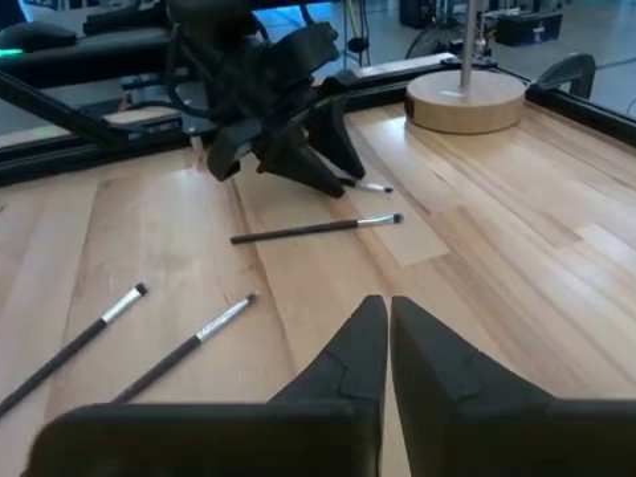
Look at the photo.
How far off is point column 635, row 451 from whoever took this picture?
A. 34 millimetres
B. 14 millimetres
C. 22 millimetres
A

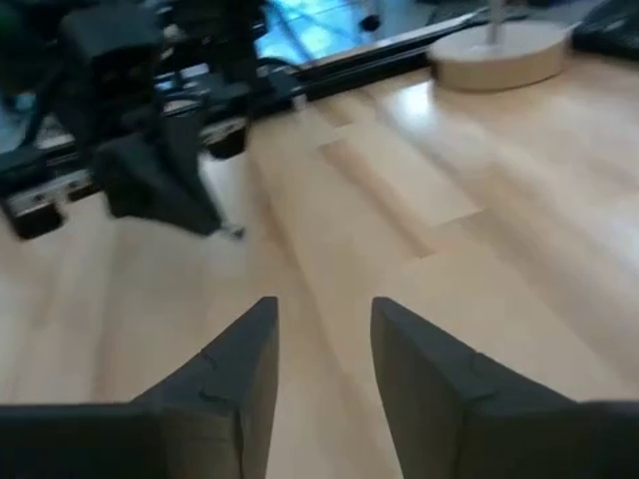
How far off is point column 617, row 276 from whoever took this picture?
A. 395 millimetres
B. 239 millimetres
B

